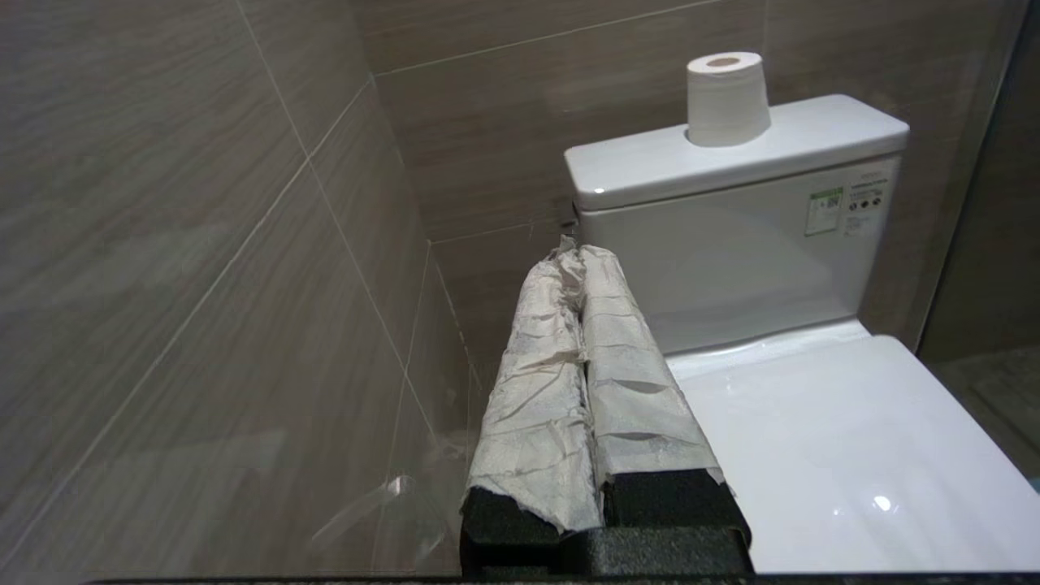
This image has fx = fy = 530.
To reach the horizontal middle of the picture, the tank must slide left.
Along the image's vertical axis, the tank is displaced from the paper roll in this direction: down.
